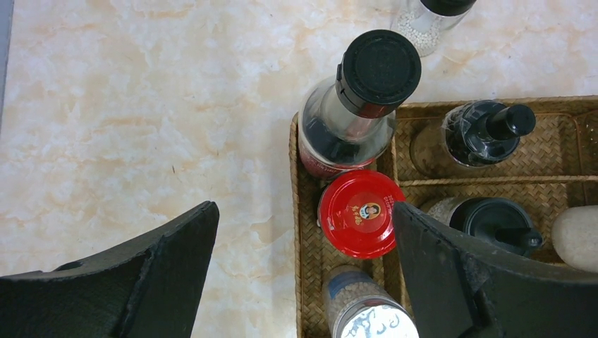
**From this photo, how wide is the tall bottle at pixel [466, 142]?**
5.7 centimetres

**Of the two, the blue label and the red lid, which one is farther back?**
the blue label

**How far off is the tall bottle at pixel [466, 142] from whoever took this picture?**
26.1 centimetres

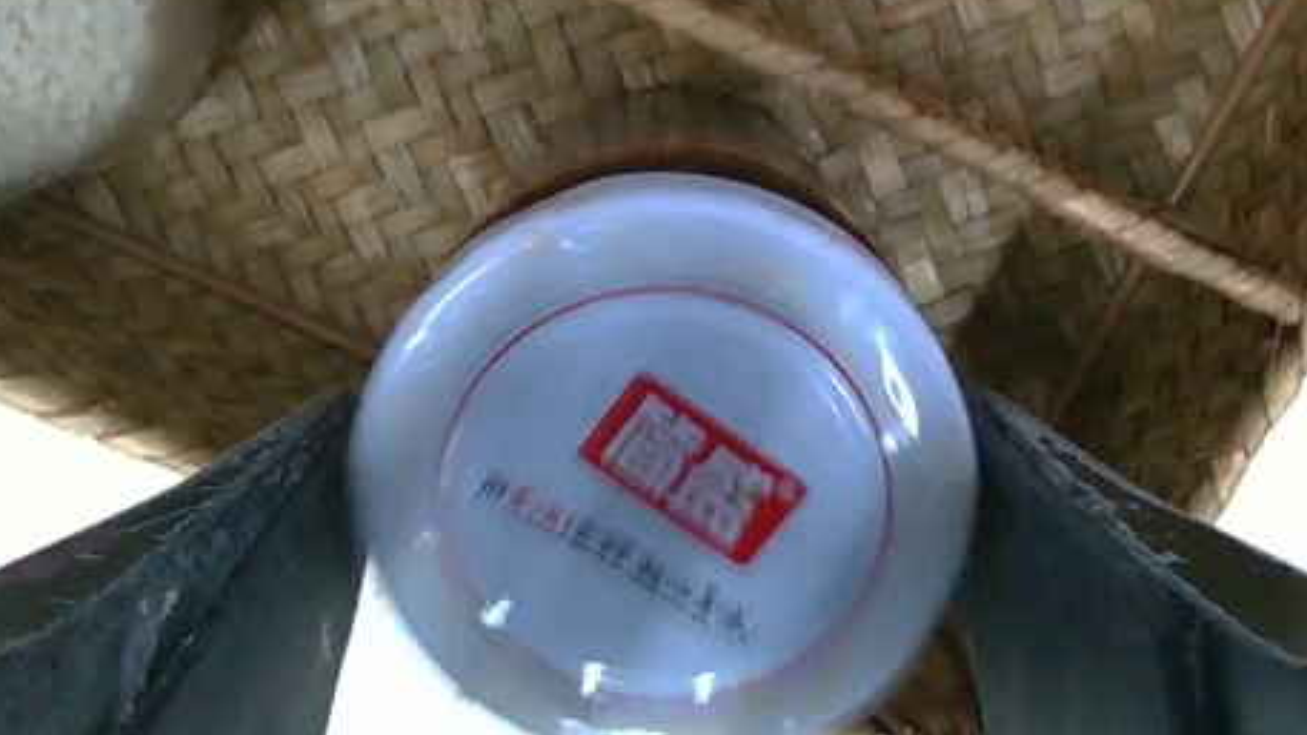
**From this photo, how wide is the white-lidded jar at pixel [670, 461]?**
5.7 centimetres

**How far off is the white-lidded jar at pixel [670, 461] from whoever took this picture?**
11.5 centimetres

